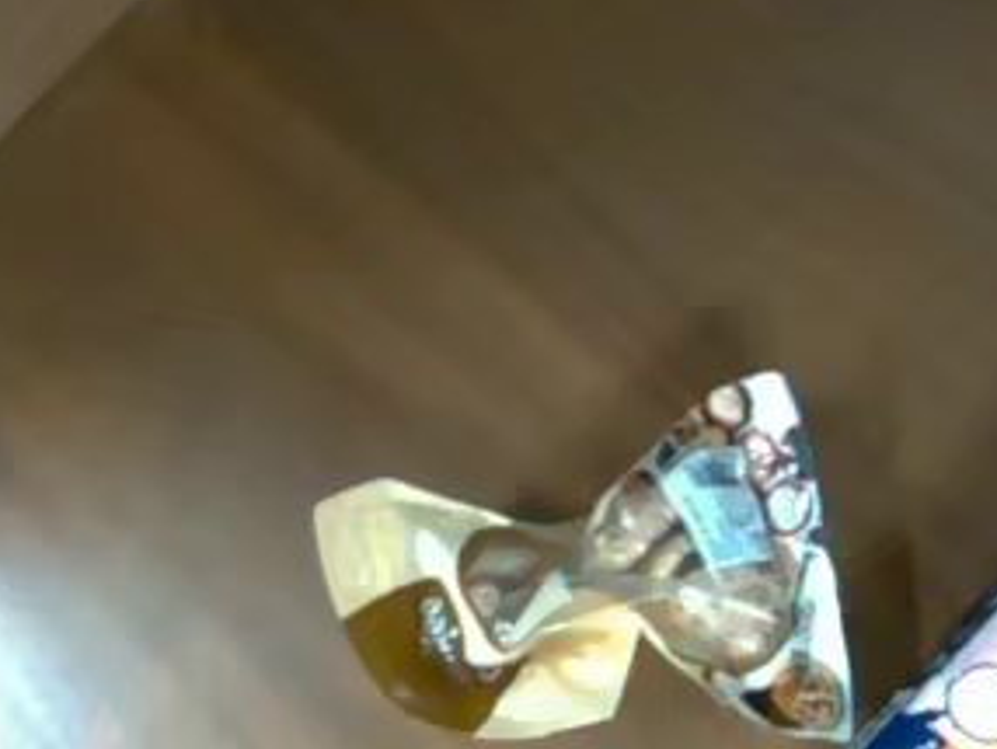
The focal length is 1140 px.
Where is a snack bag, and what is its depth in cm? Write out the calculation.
Location: (496, 607)
Edge pixels: (365, 664), (828, 548)
Size in the image = √((828 − 365)² + (664 − 548)²) = 477 px
Real size ≈ 18.4 cm
Distance = focal length × real size ÷ size in the image = 1140 × 18.4 ÷ 477 = 44.0 cm
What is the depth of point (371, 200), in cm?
54.5
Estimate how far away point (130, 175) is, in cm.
56.8
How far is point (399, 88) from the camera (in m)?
0.556
